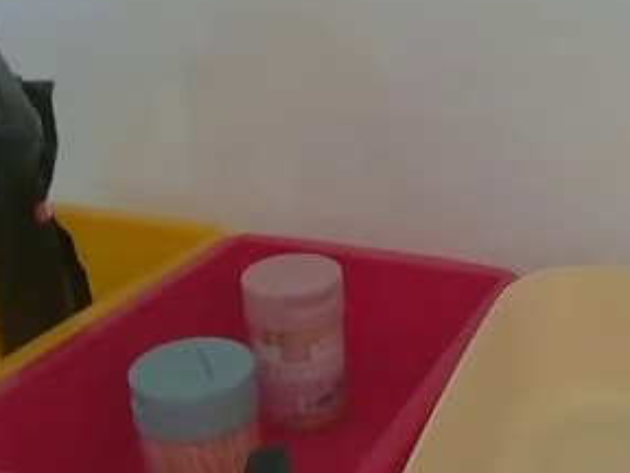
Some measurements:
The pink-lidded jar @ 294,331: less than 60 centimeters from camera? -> yes
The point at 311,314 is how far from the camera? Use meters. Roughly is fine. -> Around 0.41 meters.
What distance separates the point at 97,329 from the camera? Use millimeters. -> Somewhere near 411 millimeters.
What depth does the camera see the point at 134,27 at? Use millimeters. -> Maybe 570 millimeters.
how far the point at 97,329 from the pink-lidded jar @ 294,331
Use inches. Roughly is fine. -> Estimated: 4 inches.
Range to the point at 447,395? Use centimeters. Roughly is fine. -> It's roughly 32 centimeters from the lens.
